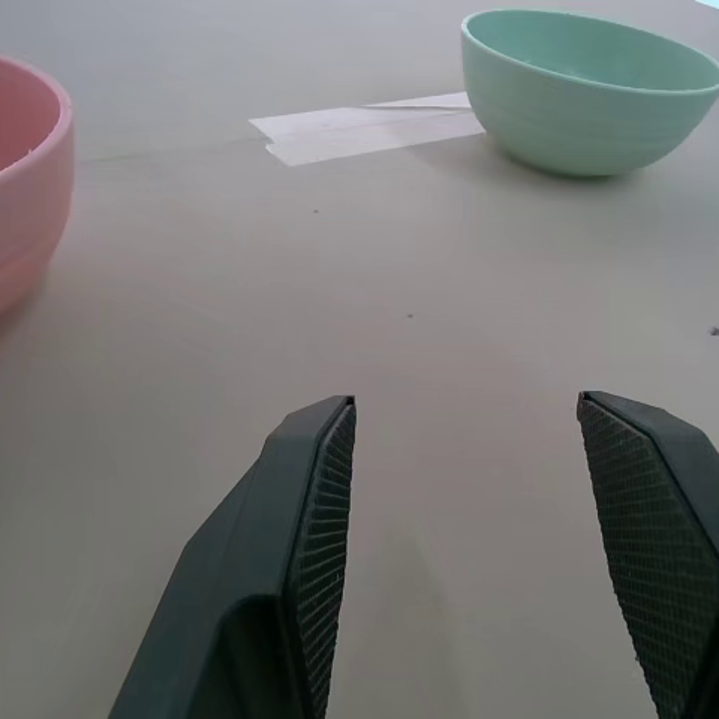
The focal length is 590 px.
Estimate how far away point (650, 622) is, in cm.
7.3
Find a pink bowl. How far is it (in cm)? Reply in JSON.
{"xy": [17, 235], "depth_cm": 15.5}
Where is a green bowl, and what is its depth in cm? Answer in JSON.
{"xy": [583, 96], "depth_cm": 25.2}
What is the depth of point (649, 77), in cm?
32.4
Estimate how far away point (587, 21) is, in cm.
32.5
